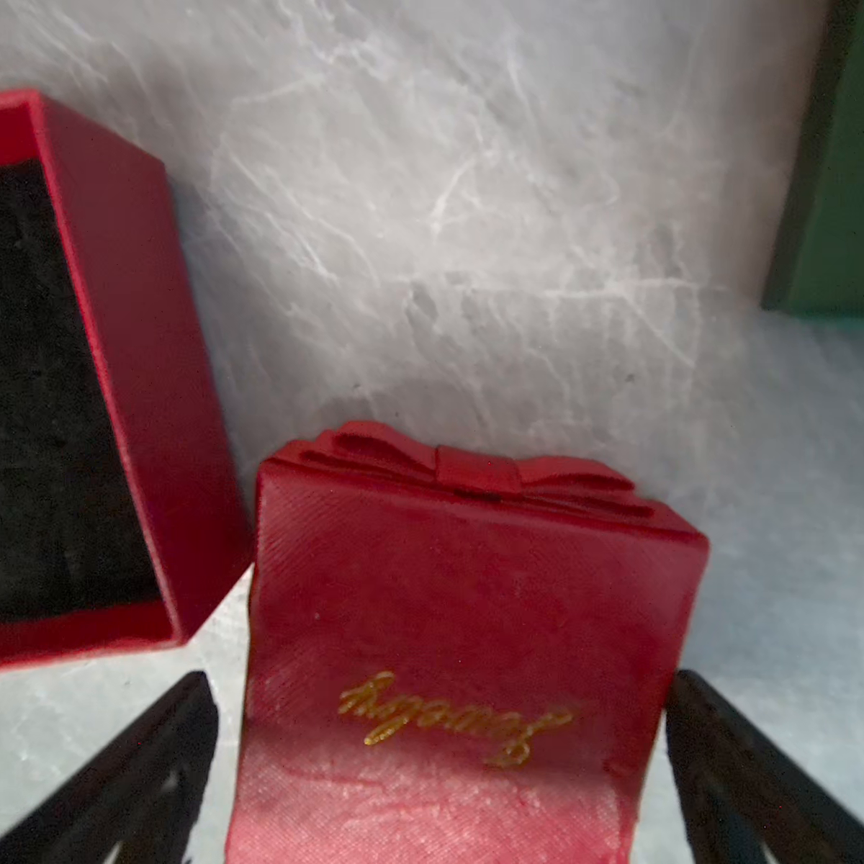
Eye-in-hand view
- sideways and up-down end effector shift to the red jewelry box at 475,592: Right 0.6 cm / up 2.3 cm
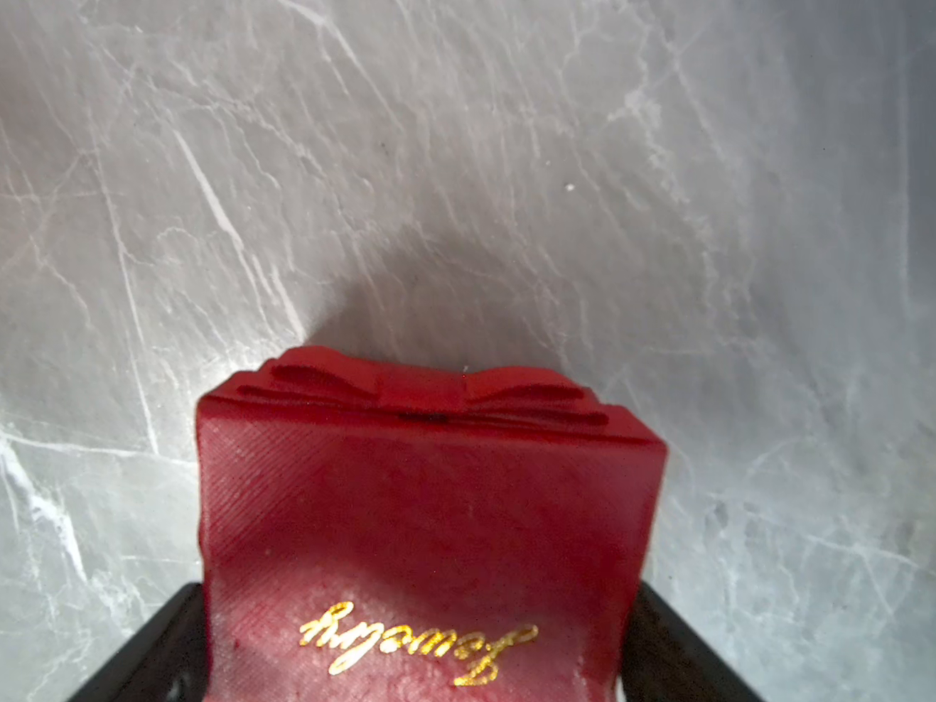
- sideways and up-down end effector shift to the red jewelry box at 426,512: Right 0.2 cm / up 2.0 cm
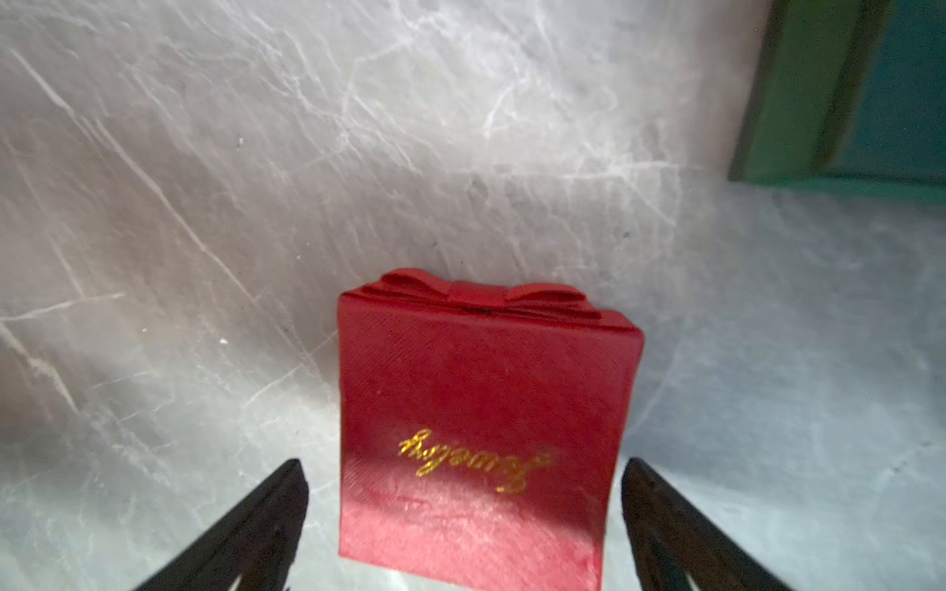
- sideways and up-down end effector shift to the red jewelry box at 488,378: Right 0.6 cm / up 2.6 cm
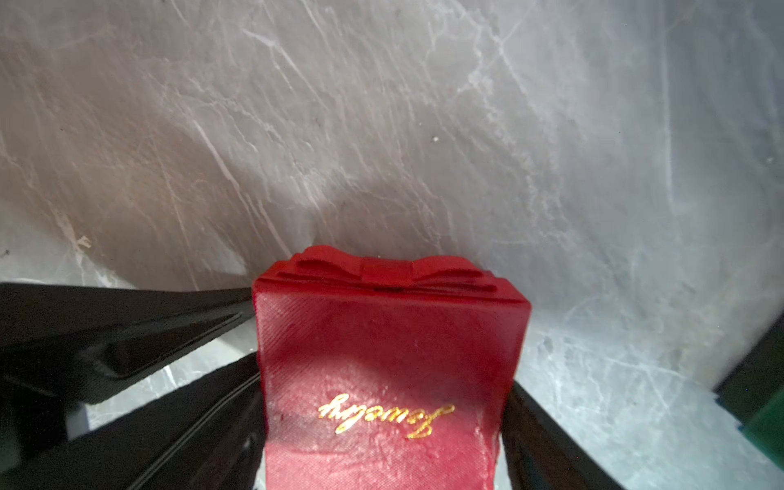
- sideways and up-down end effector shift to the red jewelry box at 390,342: Right 0.2 cm / up 2.3 cm
